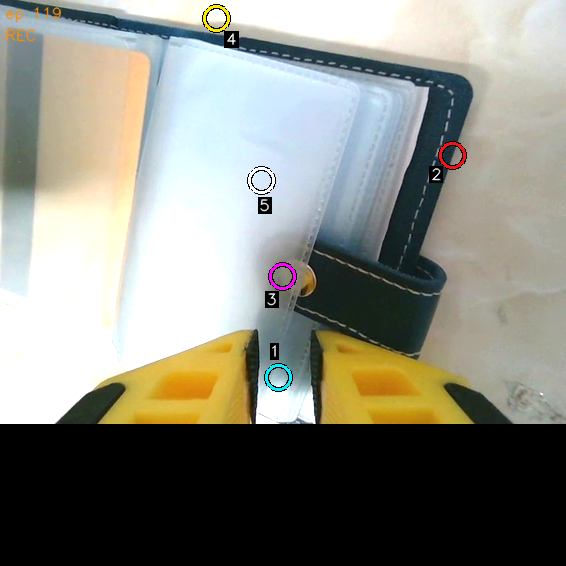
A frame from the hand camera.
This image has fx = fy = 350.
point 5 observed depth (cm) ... 8.6
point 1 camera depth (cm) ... 9.4
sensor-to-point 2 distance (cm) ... 8.0
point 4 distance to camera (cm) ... 9.7
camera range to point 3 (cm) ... 8.7
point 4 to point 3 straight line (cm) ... 7.4
